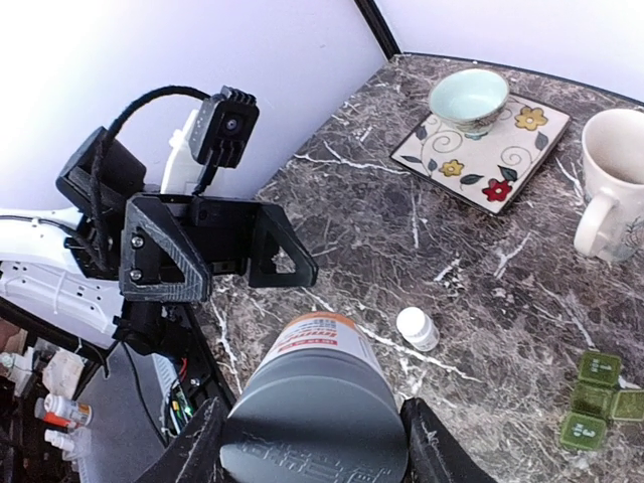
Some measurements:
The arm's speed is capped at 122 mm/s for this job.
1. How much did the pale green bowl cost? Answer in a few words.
Can't tell from the photo.
2. I'd like to know which is nearer the camera: the point at (301,282) or the bottle at pixel (318,387).
bottle at pixel (318,387)
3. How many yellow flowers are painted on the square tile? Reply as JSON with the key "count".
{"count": 2}
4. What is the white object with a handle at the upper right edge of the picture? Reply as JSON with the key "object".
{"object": "mug"}
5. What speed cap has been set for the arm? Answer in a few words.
122 mm/s
6. Judging from the image, how far is the bottle at pixel (318,387) from the point at (301,282)? [cm] Leave out the unit.
14.8
